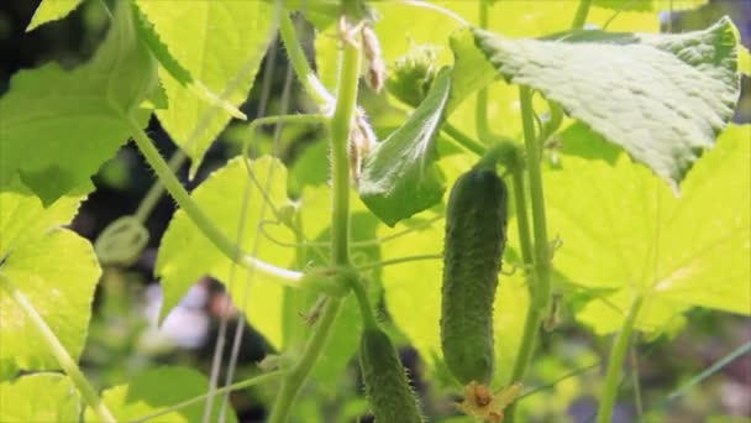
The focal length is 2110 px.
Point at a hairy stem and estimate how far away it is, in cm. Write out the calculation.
Position in the image: (201, 217)
Opposite edges: (129, 121), (297, 285)
Size in pixels = sqrt((297 - 129)**2 + (285 - 121)**2) = 235 px
Real size ~ 11.3 cm
Depth = focal length * real size / size in pixels = 2110 * 11.3 / 235 = 101.5 cm
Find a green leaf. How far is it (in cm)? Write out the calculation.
Position in the image: (635, 85)
Opposite edges: (477, 43), (734, 108)
Size in pixels = sqrt((734 - 477)**2 + (108 - 43)**2) = 265 px
Real size ~ 11.0 cm
Depth = focal length * real size / size in pixels = 2110 * 11.0 / 265 = 87.6 cm
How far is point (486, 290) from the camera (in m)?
0.957
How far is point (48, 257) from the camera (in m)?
1.200
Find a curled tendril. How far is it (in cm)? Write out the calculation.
Position in the image: (121, 241)
Opposite edges: (99, 260), (142, 224)
Size in pixels = sqrt((142 - 99)**2 + (260 - 224)**2) = 56 px
Real size ~ 2.7 cm
Depth = focal length * real size / size in pixels = 2110 * 2.7 / 56 = 101.7 cm
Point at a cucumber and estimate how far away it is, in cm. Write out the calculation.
Position in the image: (471, 272)
Opposite edges: (463, 384), (478, 166)
Size in pixels = sqrt((478 - 463)**2 + (384 - 166)**2) = 219 px
Real size ~ 9.9 cm
Depth = focal length * real size / size in pixels = 2110 * 9.9 / 219 = 95.4 cm
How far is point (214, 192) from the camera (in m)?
1.264
